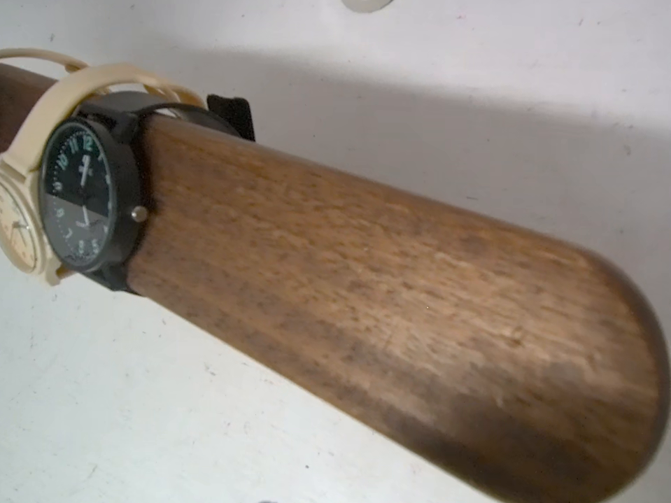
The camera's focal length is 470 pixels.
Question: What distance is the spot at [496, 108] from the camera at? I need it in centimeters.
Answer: approx. 18.4 cm

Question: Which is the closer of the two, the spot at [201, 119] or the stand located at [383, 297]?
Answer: the stand located at [383, 297]

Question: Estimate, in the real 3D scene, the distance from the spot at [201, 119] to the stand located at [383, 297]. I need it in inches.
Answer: approx. 3.6 in

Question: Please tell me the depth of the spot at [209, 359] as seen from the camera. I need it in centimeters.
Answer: approx. 22.8 cm

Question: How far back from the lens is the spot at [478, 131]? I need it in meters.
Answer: approx. 0.185 m

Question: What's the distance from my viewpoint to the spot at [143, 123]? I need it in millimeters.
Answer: approx. 145 mm

